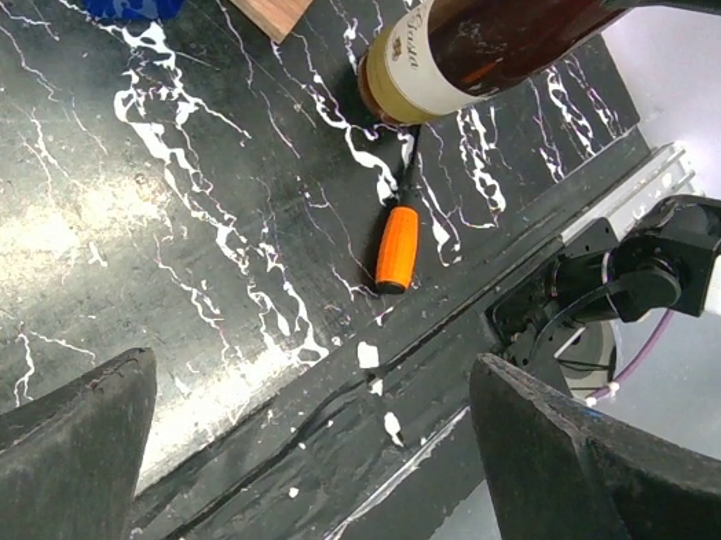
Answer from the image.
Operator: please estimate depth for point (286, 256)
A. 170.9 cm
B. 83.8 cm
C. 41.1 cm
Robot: C.
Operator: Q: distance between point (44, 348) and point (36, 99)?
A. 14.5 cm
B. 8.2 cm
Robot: A.
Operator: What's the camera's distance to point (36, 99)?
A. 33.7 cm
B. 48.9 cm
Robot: A.
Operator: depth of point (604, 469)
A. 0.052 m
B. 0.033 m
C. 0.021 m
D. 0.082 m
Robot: D.
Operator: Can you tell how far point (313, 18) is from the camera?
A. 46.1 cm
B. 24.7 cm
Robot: A.
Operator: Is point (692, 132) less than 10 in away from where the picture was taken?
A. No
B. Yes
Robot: A.
